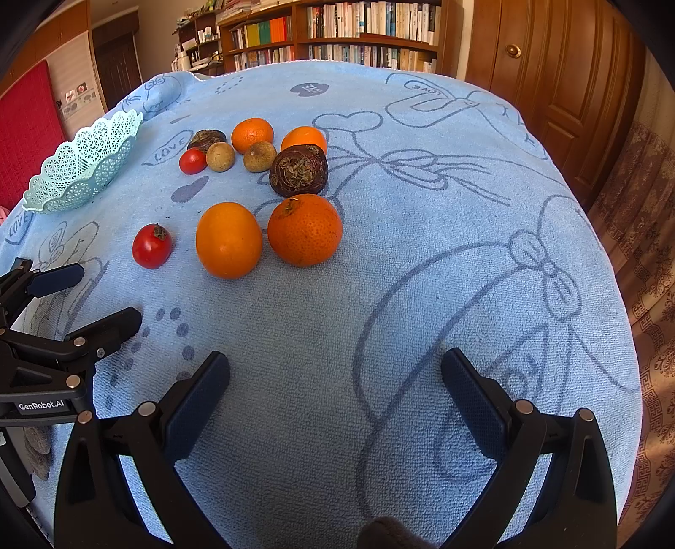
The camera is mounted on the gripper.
Q1. How far from the camera would you say the point at x=540, y=341 is?
A1. 4 in

Q2. What distance separates the point at x=214, y=238 from the point at x=534, y=293?
A2. 7 in

Q3. depth of the point at x=483, y=231
A3. 6 in

Q4. Out of the point at x=214, y=238 and the point at x=206, y=194, which is closer in?
A4. the point at x=214, y=238

Q5. Depth estimate for the point at x=305, y=389, please.
A5. 4 in

Q6. Along the viewing direction, how far away is the point at x=534, y=293?
A6. 5 in

Q7. Determine the distance from the point at x=305, y=389 to the point at x=483, y=231.
A7. 6 in

